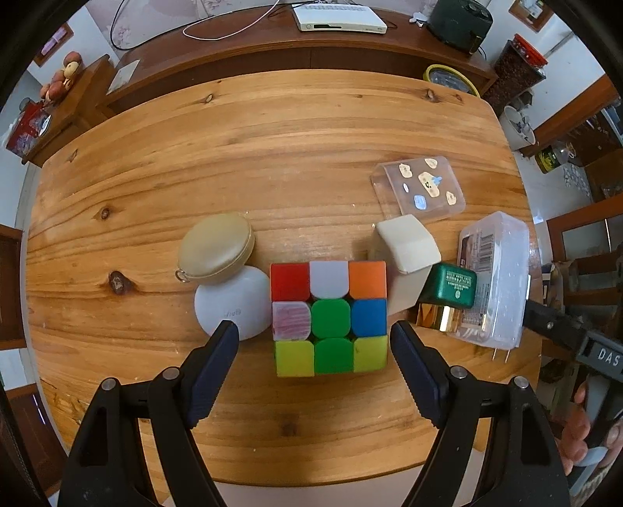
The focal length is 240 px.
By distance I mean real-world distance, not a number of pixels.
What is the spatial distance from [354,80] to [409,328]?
0.729 feet

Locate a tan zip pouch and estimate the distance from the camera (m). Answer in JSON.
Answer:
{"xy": [215, 248], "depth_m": 0.128}

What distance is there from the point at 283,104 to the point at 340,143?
0.063 metres

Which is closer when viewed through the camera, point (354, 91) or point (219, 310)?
point (219, 310)

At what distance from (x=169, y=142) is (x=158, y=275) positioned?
117 mm

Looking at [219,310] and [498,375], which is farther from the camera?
[498,375]

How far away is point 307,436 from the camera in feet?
0.475

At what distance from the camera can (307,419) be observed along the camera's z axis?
0.481ft

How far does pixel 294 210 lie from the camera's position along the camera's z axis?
0.537 ft

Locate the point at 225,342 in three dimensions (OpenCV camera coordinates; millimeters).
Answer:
(-39, 36, 98)

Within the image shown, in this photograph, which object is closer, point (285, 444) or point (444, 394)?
point (444, 394)

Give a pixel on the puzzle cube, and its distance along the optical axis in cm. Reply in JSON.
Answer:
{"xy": [330, 317], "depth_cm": 10.4}

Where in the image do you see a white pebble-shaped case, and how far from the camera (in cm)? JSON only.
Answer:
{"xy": [229, 302], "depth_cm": 13.1}

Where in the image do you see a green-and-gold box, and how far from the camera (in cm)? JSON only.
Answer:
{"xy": [447, 298], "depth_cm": 12.5}

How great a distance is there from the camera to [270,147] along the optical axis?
0.168 m

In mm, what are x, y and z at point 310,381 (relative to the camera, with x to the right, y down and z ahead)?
(-1, 83, 151)

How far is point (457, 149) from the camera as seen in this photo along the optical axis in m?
0.180

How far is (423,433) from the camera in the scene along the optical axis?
14.9 cm

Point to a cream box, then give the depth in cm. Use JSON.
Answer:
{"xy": [407, 254], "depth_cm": 10.5}

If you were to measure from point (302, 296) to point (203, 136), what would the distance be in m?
0.162

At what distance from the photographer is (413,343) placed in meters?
0.091

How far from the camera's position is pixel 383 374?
15.4 centimetres
